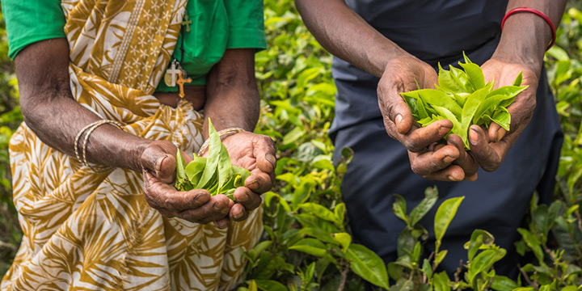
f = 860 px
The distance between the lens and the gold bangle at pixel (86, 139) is 108.8 centimeters.
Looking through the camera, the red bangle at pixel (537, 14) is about 118.2 centimeters away.
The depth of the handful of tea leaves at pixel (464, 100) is 102.1 centimeters.
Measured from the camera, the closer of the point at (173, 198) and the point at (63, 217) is the point at (173, 198).
